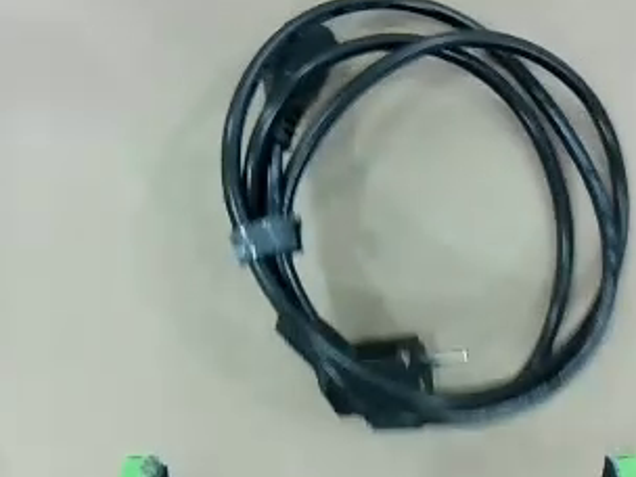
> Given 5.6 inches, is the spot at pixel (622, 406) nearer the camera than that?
No
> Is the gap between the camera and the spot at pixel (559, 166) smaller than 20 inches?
Yes
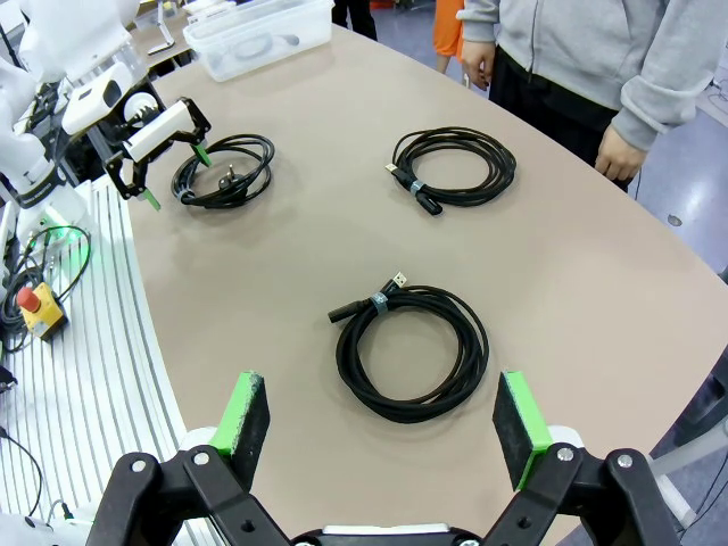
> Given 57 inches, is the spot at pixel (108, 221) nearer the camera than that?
Yes
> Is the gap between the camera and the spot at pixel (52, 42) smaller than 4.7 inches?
No
